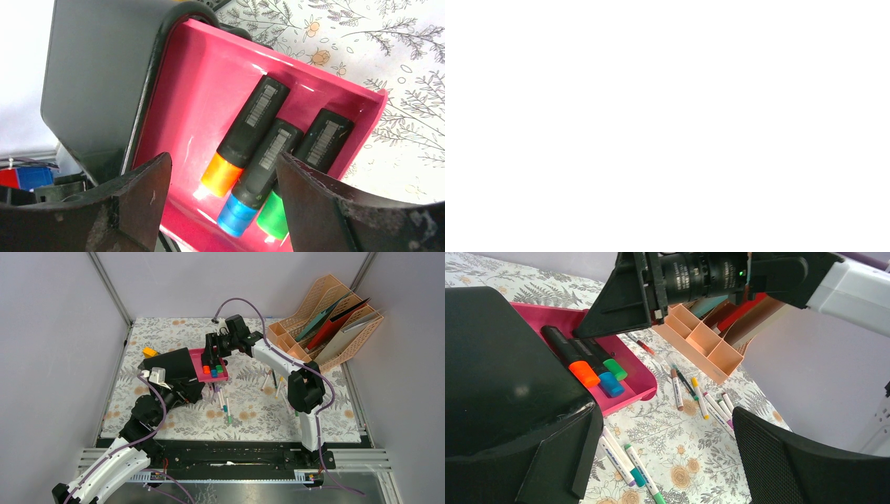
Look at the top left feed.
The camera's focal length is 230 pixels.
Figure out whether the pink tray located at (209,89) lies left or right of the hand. Left.
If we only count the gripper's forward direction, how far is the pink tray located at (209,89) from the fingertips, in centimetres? 7.0 centimetres.
